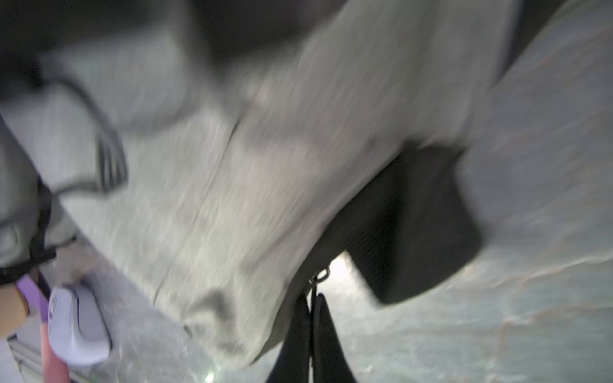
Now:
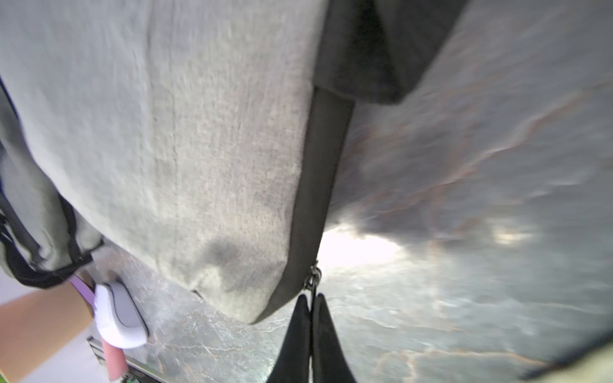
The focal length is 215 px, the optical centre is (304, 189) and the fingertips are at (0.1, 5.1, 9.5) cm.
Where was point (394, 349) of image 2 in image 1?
out of view
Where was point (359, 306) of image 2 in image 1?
[405, 365]
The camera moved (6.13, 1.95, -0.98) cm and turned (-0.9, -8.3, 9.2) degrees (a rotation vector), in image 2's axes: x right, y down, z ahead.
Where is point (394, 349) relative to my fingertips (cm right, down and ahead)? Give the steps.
Same point in image 1: out of view, so can't triangulate
Depth ≈ 12.9 cm
Right of the camera ≈ 5.4 cm
Down from the camera ≈ 9.0 cm
From the fingertips = (right, down, depth) - fingertips = (5.4, 9.0, 12.9) - (0.1, 5.1, 9.5) = (5.3, 3.9, 3.4) cm
If I closed now, would that point be between the fingertips? no
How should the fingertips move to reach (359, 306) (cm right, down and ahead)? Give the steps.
Same point in image 1: (405, 365)
Lens distortion: small
Without the rotation = (405, 365) rotated by (0.9, 8.3, -9.2) degrees = (474, 353)
Parallax in x = 474 - 359 = 115 px
Pixels from centre = 474 - 304 = 170 px
Depth = (focal length * move right - pixels from centre * move ahead) / parallax = (215 * 6.13 - 170 * (-0.98)) / 115 = (1317.95 - (-166.6)) / 115 = 1484.55 / 115 = 12.9 cm
Right of the camera ≈ 3.3 cm
Down from the camera ≈ 6.5 cm
From the fingertips = (right, down, depth) - fingertips = (3.3, 6.5, 12.9) - (0.1, 5.1, 9.5) = (3.2, 1.4, 3.4) cm
If I closed now, would that point be between the fingertips? no
